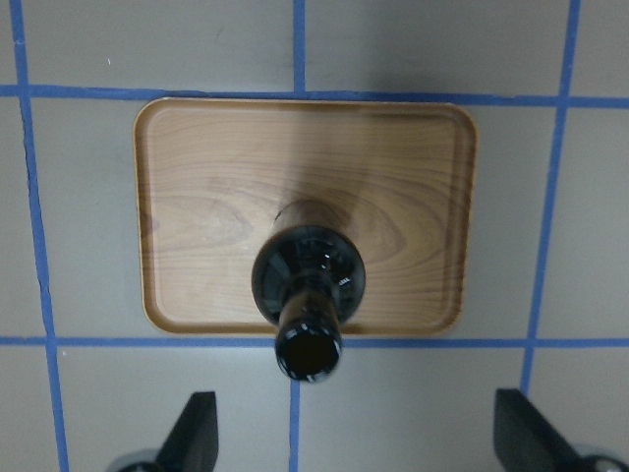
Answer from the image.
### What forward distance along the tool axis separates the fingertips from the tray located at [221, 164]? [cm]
Approx. 26.7 cm.

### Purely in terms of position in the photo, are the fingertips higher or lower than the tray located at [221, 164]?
Lower.

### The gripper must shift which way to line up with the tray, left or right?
Left.

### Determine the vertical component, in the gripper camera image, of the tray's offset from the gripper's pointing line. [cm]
Up 9.7 cm.

